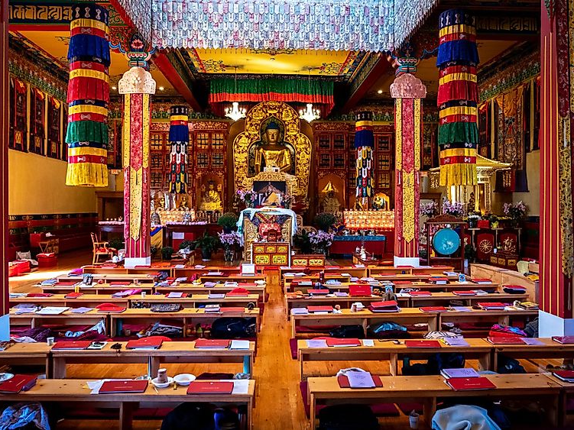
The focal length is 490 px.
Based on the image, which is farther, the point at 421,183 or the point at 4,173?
the point at 421,183

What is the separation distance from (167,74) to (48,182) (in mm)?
4753

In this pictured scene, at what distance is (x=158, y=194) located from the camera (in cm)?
1774

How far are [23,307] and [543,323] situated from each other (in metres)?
5.22

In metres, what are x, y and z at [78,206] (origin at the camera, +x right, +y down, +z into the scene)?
(-6.90, -0.28, 16.21)

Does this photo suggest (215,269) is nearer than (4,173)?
No

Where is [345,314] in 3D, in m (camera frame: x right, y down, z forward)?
(0.56, 0.96, 4.79)

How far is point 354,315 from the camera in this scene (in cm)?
480

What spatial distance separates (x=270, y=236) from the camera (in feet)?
37.8

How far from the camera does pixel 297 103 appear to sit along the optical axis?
17933 millimetres

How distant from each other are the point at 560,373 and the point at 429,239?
6.93 m

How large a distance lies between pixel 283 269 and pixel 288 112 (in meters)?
10.4

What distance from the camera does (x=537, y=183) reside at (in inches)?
478

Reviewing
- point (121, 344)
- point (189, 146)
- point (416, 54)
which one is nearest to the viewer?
point (121, 344)

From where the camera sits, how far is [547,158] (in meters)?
4.53

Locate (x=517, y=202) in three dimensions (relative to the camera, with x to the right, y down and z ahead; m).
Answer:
(6.14, -0.35, 13.32)

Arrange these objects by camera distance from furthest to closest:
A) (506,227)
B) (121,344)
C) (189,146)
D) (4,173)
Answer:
(189,146) > (506,227) > (4,173) > (121,344)

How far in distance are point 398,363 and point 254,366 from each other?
4.42 feet

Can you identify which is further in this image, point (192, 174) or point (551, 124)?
point (192, 174)

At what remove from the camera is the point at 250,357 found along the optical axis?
143 inches

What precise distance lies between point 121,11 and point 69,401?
6.91 meters

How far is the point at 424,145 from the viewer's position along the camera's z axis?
59.1 ft

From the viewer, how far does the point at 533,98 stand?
1206 cm
